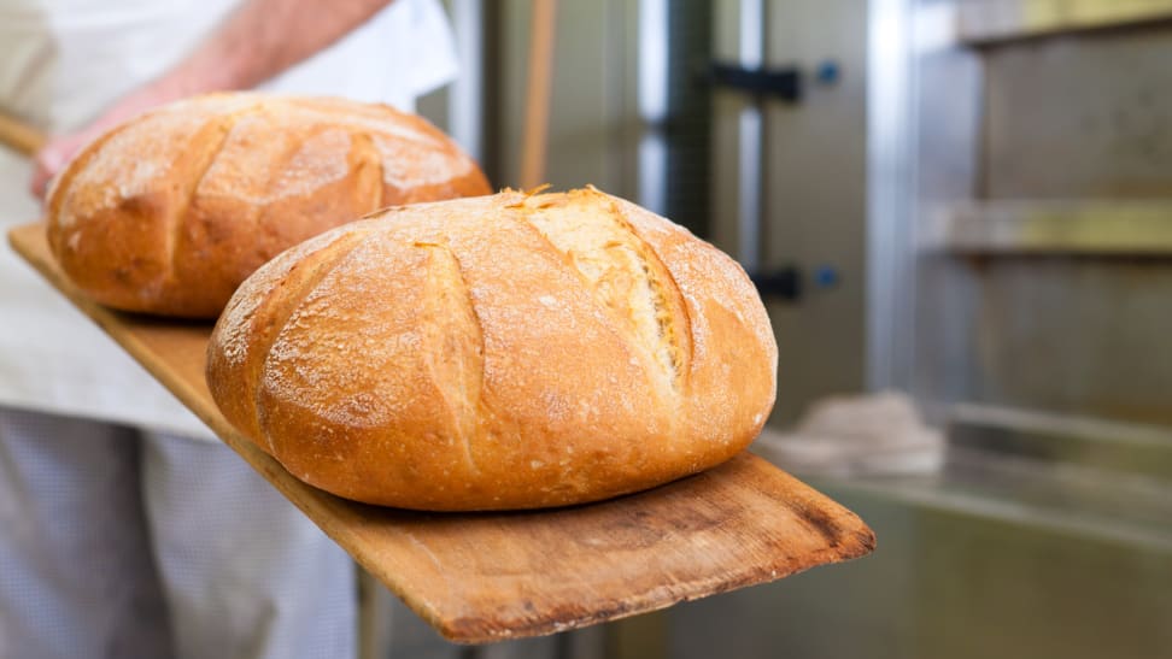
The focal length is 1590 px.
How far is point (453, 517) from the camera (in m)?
0.754
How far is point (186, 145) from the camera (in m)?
0.993
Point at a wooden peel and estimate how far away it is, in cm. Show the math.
Position in the image: (527, 543)
Opposite edges: (9, 236), (859, 555)
Span in the image = sqrt((859 - 9)^2 + (555 - 236)^2) = 908 px
Real span: about 41.2 cm
Distance = focal length * real span / span in the image = 1590 * 41.2 / 908 = 72.1 cm
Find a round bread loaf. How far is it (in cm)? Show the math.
Position in the image: (497, 353)
Opposite edges: (207, 363), (772, 343)
Span in the image = sqrt((772 - 207)^2 + (363 - 343)^2) = 565 px
Real span: about 26.9 cm
Distance = focal length * real span / span in the image = 1590 * 26.9 / 565 = 75.7 cm
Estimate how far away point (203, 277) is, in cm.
98.5
